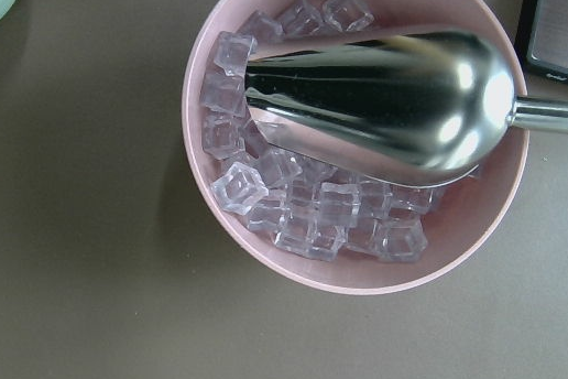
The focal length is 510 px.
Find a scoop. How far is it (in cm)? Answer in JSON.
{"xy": [407, 106], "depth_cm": 27.1}
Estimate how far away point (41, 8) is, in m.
0.356
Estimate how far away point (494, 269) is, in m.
0.393
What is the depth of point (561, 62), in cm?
39.7
